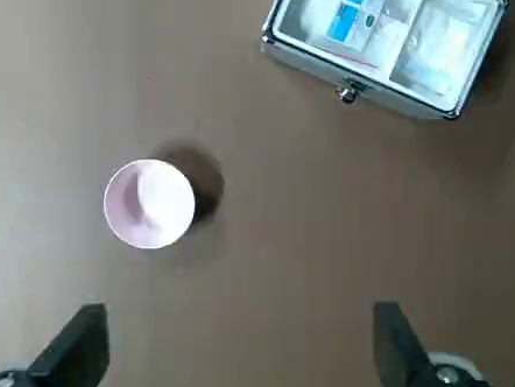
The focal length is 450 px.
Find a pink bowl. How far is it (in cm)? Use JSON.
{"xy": [149, 198], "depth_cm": 63.5}
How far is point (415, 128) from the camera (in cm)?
64.0
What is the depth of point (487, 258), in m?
0.66
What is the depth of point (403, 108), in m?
0.60
